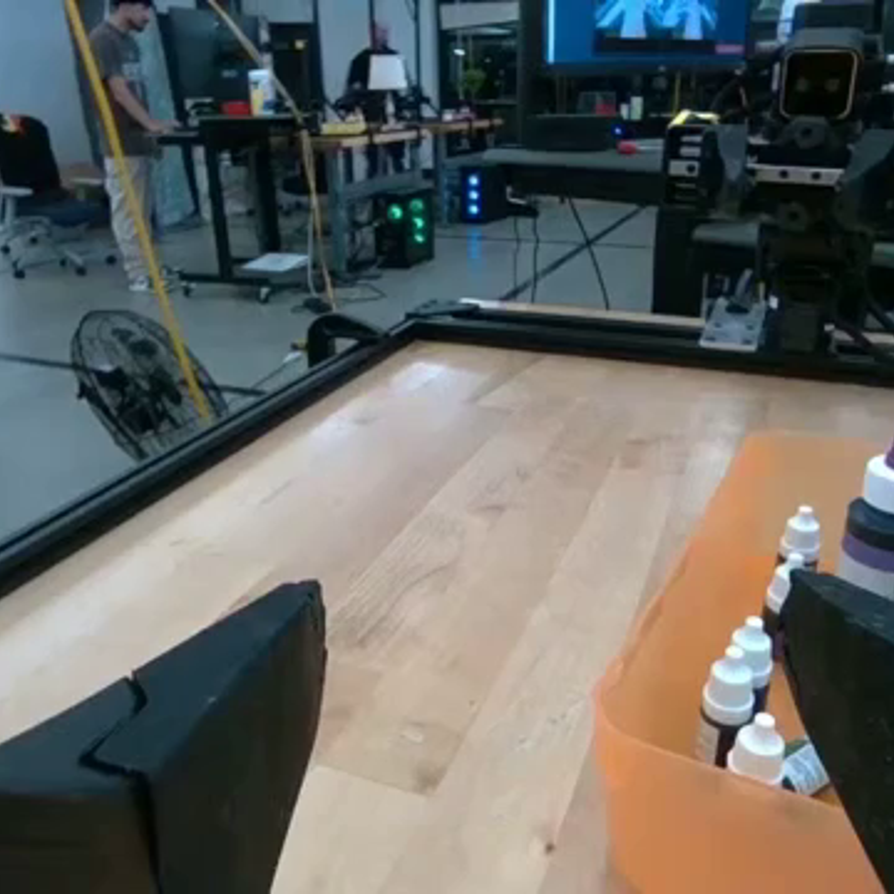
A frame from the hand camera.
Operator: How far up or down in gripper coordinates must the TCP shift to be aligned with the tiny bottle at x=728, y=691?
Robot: The up/down move of the end effector in its own frame that lines it up with the tiny bottle at x=728, y=691 is 11.9 cm down.
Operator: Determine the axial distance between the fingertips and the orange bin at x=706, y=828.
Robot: Measured along the approach axis, the fingertips are short of the orange bin by 8.0 cm.
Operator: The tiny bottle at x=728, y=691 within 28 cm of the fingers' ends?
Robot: yes
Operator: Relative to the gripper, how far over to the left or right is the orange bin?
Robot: The side offset from the fingertips to the orange bin works out to 5.5 cm to the right.
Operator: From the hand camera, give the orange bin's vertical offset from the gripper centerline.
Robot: Measured in the wrist cam image, the orange bin's vertical distance from the end effector's aim line is 12.0 cm down.
